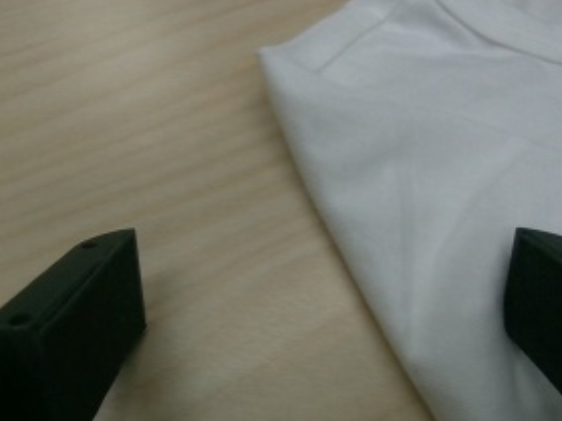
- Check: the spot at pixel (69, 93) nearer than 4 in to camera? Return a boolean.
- False
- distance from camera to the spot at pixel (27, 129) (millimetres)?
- 133 mm
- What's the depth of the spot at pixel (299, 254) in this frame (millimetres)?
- 113 mm
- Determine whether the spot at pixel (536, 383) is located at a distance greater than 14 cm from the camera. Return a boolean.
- False
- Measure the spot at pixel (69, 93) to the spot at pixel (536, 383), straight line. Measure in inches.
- 5.9 in
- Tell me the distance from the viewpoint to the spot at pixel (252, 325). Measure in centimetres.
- 10.4 cm
